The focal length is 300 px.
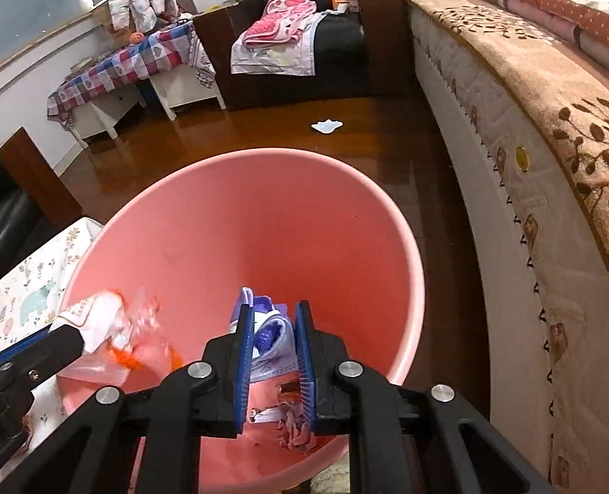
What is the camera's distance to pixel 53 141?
57.94 inches

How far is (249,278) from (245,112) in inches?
51.33

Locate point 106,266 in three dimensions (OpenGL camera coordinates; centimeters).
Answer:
(-14.7, -1.6, -19.3)

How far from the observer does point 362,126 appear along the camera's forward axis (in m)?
1.099

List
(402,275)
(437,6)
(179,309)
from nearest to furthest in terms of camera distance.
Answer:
(402,275) → (179,309) → (437,6)

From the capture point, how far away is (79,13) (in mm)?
1323

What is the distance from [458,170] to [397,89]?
670mm

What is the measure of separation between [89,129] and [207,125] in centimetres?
103.6

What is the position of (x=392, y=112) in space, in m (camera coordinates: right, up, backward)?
(0.369, 0.538, -1.115)

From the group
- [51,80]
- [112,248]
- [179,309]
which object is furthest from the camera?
[51,80]

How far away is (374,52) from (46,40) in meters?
2.138

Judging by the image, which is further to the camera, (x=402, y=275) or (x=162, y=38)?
(x=162, y=38)

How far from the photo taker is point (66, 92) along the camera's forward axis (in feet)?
4.272

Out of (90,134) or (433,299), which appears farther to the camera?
(90,134)

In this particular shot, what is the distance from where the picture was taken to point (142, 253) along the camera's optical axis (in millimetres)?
218

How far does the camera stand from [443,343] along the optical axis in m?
0.573

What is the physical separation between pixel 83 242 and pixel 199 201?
5.41 inches

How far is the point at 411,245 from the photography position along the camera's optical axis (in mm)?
137

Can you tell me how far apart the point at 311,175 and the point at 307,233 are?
0.169ft

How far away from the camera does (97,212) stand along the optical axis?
3.803 feet

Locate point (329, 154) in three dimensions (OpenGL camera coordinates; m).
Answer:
(0.092, 0.322, -1.028)

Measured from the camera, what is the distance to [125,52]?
44.99 inches

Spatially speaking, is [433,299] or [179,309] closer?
[179,309]
